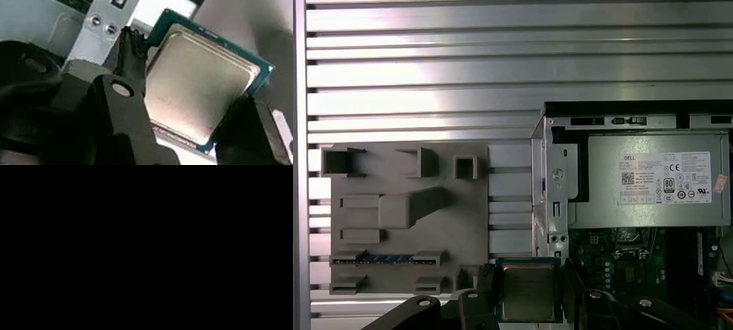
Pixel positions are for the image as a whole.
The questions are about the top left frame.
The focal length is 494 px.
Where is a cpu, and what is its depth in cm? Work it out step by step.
Location: (194, 87)
Edge pixels: (168, 132), (219, 36)
Size in the image = √((219 - 168)² + (132 - 36)²) = 109 px
Physical size ≈ 3.4 cm
Distance from the camera = focal length · physical size / size in the image = 494 · 3.4 / 109 = 15.4 cm
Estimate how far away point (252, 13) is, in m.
0.367
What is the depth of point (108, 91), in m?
0.110
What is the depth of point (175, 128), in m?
0.156
